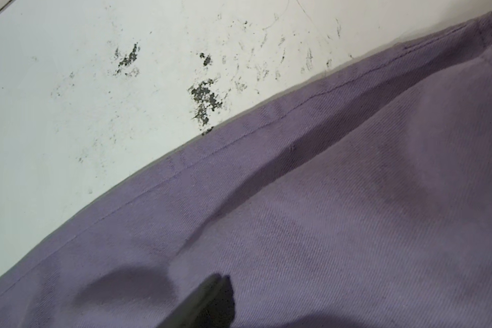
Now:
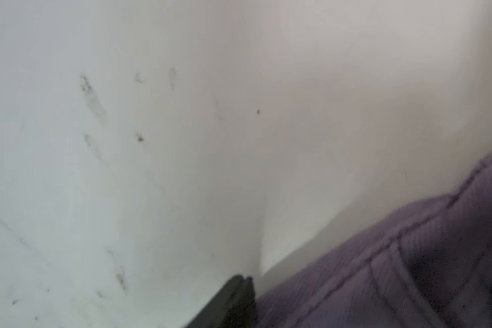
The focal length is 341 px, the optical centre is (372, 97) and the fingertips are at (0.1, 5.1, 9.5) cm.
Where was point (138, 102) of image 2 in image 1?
out of view
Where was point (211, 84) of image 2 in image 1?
out of view
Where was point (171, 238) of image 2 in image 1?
[363, 18]
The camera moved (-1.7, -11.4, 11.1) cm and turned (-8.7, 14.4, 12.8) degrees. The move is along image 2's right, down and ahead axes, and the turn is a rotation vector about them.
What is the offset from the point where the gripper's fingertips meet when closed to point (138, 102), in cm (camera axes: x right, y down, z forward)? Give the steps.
In image 1: out of view, so can't triangulate
Depth by eye ~ 10.1 cm
Right of the camera = (x - centre x) * depth / focal length = (138 - 372) * 10.1 / 341 = -6.9 cm
Down from the camera = (y - centre y) * depth / focal length = (102 - 97) * 10.1 / 341 = 0.1 cm
Offset = (right, down, depth) - fingertips = (-6.9, 0.1, 10.1) - (0.1, 5.1, 9.5) = (-7.0, -5.0, 0.6) cm
Would closing now pinch that exact spot? no
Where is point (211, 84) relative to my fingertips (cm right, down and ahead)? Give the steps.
In image 1: out of view, so can't triangulate
Depth by eye ~ 10.0 cm
Right of the camera = (x - centre x) * depth / focal length = (211 - 372) * 10.0 / 341 = -4.7 cm
Down from the camera = (y - centre y) * depth / focal length = (84 - 97) * 10.0 / 341 = -0.4 cm
Offset = (right, down, depth) - fingertips = (-4.7, -0.4, 10.0) - (0.1, 5.1, 9.5) = (-4.8, -5.5, 0.5) cm
Would closing now pinch that exact spot? no
